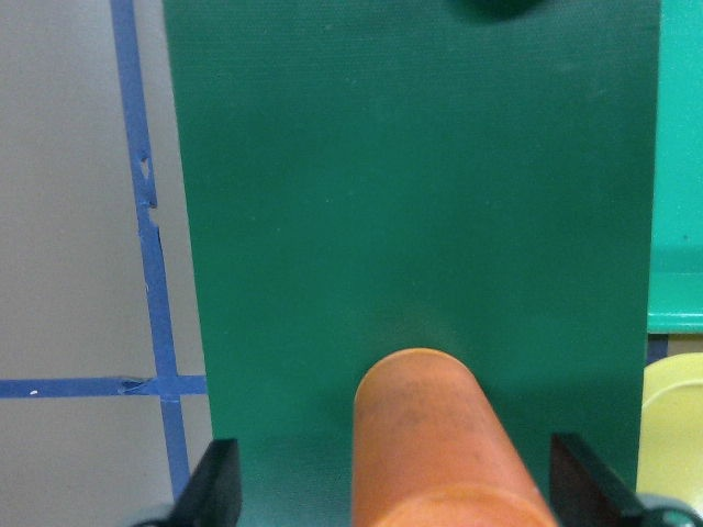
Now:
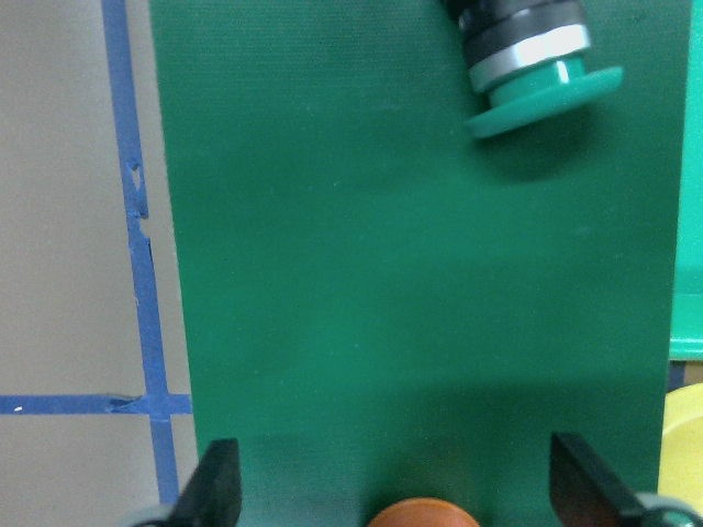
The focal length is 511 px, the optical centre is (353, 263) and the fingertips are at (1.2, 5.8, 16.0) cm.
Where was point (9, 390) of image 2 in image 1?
[25, 374]
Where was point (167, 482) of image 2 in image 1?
[178, 460]
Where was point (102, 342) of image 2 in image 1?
[114, 327]
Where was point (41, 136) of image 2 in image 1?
[52, 130]
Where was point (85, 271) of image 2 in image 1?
[96, 259]
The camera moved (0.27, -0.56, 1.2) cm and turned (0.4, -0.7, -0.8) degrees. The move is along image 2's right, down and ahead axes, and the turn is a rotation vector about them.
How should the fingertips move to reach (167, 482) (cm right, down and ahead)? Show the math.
Match in image 1: (178, 460)
Lens distortion: small
Without the rotation = (178, 460) rotated by (-0.4, 0.7, 0.8) degrees = (182, 461)
Shift in y = 461 - 482 = -21 px
Pixels from centre = 461 - 263 = 198 px
Depth = (focal length × move down - pixels from centre × move ahead) / shift = (511 × (-0.56) - 198 × 1.2) / (-21) = (-286.16 - 237.6) / (-21) = -523.76 / (-21) = 24.9 cm
Right of the camera = (x - centre x) × depth / focal length = (167 - 353) × 24.9 / 511 = -9.1 cm
Down from the camera = (y - centre y) × depth / focal length = (482 - 263) × 24.9 / 511 = 10.7 cm
From the fingertips = (right, down, depth) - fingertips = (-9.1, 10.7, 24.9) - (1.2, 5.8, 16.0) = (-10.3, 4.9, 8.9) cm
Between the fingers? no
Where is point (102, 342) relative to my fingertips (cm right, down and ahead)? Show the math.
Match in image 1: (114, 327)
Lens distortion: small
Without the rotation = (114, 327) rotated by (-0.4, 0.7, 0.8) degrees = (120, 327)
Shift in x = 120 - 102 = 18 px
Pixels from centre = 120 - 353 = -233 px
Depth = (focal length × move right - pixels from centre × move ahead) / shift = (511 × 0.27 - (-233) × 1.2) / 18 = (137.97 - (-279.6)) / 18 = 417.57 / 18 = 23.2 cm
Right of the camera = (x - centre x) × depth / focal length = (102 - 353) × 23.2 / 511 = -11.4 cm
Down from the camera = (y - centre y) × depth / focal length = (342 - 263) × 23.2 / 511 = 3.6 cm
From the fingertips = (right, down, depth) - fingertips = (-11.4, 3.6, 23.2) - (1.2, 5.8, 16.0) = (-12.6, -2.2, 7.2) cm
Between the fingers? no
